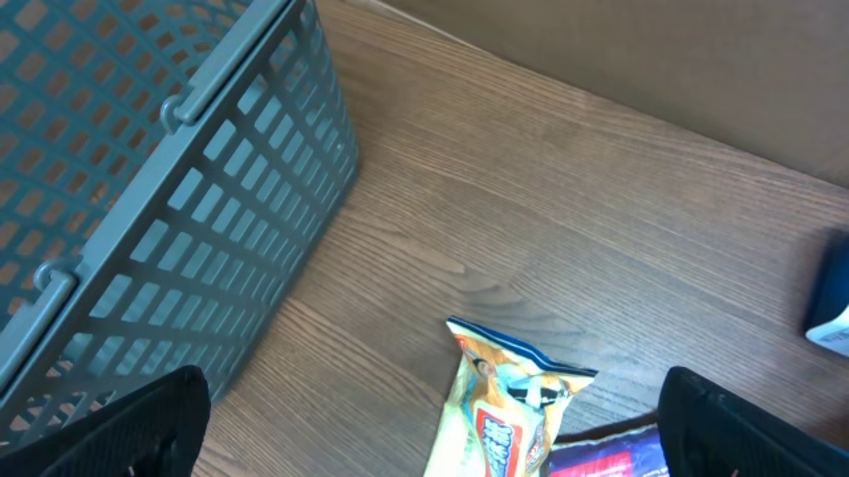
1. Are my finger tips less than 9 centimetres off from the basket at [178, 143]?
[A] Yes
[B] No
[B]
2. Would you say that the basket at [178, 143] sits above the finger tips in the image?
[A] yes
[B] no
[A]
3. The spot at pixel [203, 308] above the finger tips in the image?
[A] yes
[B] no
[A]
